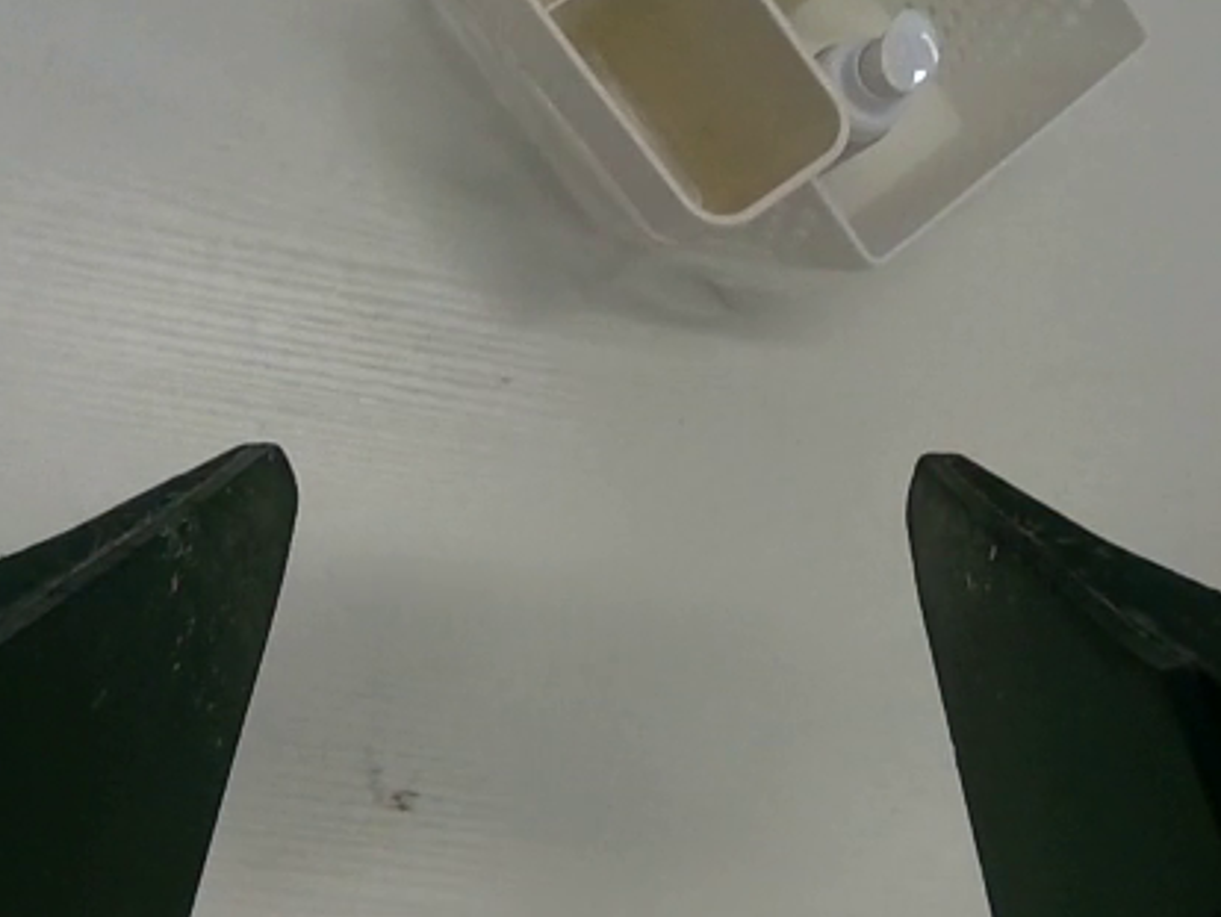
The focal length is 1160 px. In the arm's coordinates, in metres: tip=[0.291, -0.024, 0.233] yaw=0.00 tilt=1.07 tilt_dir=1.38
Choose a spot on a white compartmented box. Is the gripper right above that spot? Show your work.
White compartmented box: at (638, 54)
Spot straight below the gripper: (403, 499)
Error right in the picture ≈ 0.051 m
Error up in the picture ≈ 0.121 m
Picture right, in the arm's axes = (cos(yaw), sin(yaw)) = (cos(0.00), sin(0.00)) = (1.000, 0.000)
Picture up, in the arm's axes = (-sin(yaw), cos(yaw)) = (0.000, 1.000)
Move = error right × picture right + error up × picture up = 0.051 × (1.000, 0.000) + 0.121 × (0.000, 1.000) = (0.051, 0.121) m
New position = tip + move = (0.291, -0.024) + (0.051, 0.121) = (0.342, 0.097) m
Distance to move = √(0.051² + 0.121²) = 0.131 m
Lined up (within 0.02 m)? 0.131 ≥ 0.02, so no
